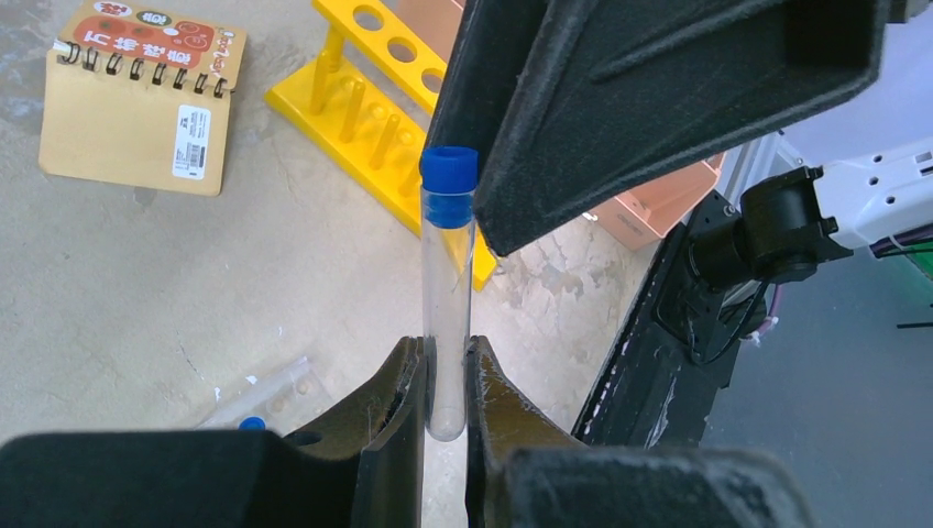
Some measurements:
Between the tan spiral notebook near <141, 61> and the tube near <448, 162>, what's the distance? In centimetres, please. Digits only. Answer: 32.8
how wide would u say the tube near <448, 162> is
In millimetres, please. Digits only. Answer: 12
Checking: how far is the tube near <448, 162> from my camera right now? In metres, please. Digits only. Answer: 0.102
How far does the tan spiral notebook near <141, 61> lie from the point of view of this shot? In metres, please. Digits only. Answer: 0.316
